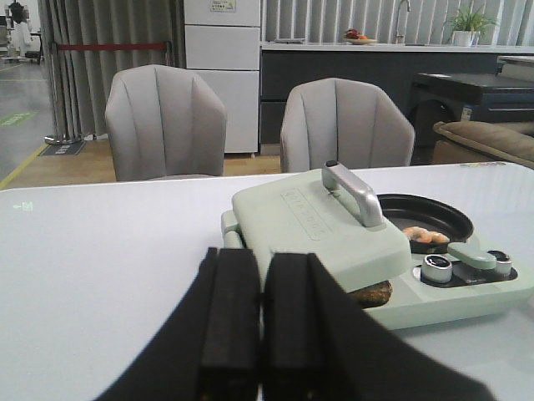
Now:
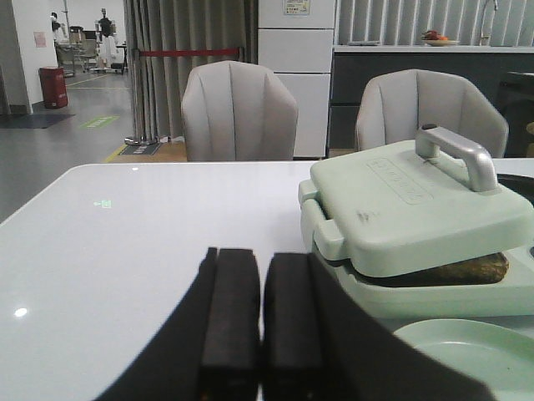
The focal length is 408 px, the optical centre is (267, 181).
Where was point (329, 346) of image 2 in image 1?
on the gripper
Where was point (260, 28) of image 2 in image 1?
[187, 24]
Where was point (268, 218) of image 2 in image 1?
[195, 242]
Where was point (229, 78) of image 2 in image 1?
[155, 82]
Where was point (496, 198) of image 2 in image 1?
[381, 233]
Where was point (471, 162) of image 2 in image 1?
[361, 202]
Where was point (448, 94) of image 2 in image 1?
[363, 102]
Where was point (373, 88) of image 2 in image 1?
[295, 97]
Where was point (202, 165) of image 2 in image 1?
[129, 185]
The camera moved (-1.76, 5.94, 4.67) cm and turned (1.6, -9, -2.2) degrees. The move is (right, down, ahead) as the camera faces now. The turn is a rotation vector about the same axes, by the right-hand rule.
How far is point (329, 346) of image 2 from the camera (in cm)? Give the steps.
Match in image 1: it moves with the camera, so can't triangulate
Depth by eye ≈ 7.5 cm
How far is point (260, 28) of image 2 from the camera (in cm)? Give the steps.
Match in image 1: (187, 24)
Lens distortion: small
Corrected for the turn = (187, 24) rotated by (-1.6, 9, 2.2) degrees = (258, 38)
Disparity in y = 38 − 28 = 10 px
Pixels from centre = 38 − 181 = -143 px
Depth = (focal length × move down − pixels from centre × move ahead) ÷ disparity = (408 × 5.94 − (-143) × 4.67) ÷ 10 = (2423.52 − (-667.81)) ÷ 10 = 3091.33 ÷ 10 = 309.1 cm
